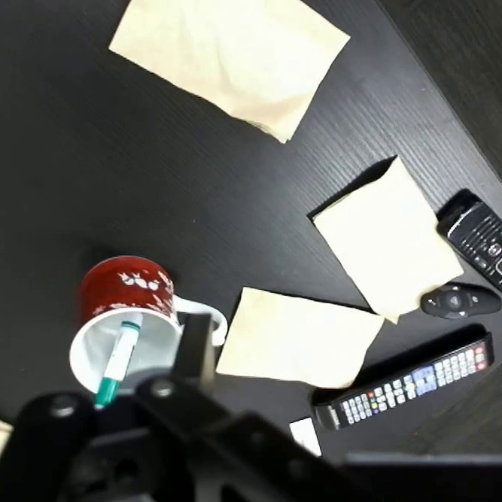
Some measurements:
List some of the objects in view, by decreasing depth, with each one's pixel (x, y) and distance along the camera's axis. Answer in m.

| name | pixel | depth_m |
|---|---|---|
| black remote control | [355, 405] | 0.655 |
| black remote control | [453, 300] | 0.616 |
| brown paper napkin | [279, 337] | 0.603 |
| brown paper napkin | [383, 233] | 0.568 |
| red and white mug | [116, 287] | 0.470 |
| green and white marker | [116, 369] | 0.462 |
| brown paper napkin | [263, 63] | 0.460 |

